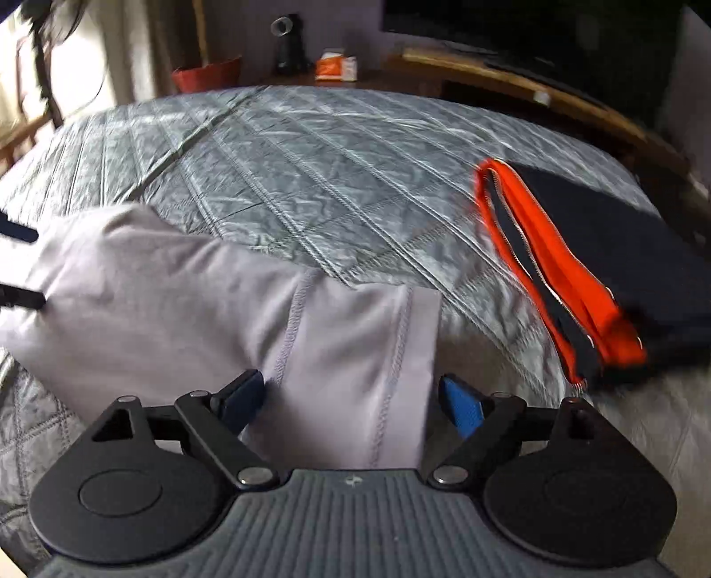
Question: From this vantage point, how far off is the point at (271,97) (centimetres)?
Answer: ~40.2 centimetres

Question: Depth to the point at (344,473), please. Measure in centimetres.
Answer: ~5.8 centimetres

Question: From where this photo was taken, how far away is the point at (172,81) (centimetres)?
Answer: ~90.6 centimetres

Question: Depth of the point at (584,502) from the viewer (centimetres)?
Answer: ~4.1 centimetres

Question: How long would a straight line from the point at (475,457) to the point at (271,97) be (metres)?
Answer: ~0.495 metres

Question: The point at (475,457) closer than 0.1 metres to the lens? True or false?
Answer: true

